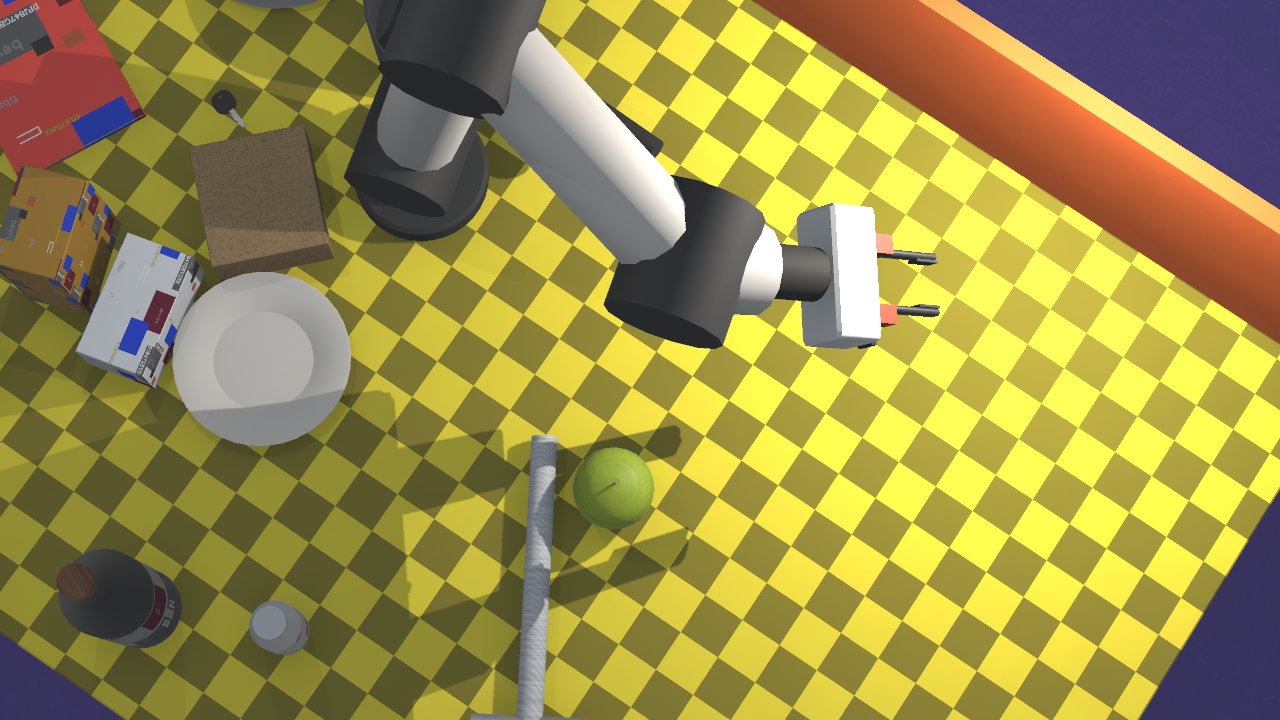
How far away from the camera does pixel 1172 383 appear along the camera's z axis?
2140 mm

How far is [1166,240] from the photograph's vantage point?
2.161m

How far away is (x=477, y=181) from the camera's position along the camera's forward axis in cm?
211.0

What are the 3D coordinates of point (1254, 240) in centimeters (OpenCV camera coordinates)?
(57.9, -11.3, 203.3)

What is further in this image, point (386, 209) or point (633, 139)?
point (386, 209)

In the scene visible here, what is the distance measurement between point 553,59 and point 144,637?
69.3 centimetres

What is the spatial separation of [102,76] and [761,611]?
0.836 meters

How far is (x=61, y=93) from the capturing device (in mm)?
2133

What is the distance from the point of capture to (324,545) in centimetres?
207.2

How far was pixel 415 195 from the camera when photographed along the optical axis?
1.987 meters

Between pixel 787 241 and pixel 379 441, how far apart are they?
44.9 cm

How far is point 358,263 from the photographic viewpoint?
2.125m

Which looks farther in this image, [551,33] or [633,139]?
[551,33]

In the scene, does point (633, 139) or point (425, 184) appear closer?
point (633, 139)

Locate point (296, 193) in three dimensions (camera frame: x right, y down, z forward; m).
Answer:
(-0.329, -0.160, 2.069)

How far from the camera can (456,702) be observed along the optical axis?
6.728 feet

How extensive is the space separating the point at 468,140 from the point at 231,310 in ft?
0.978
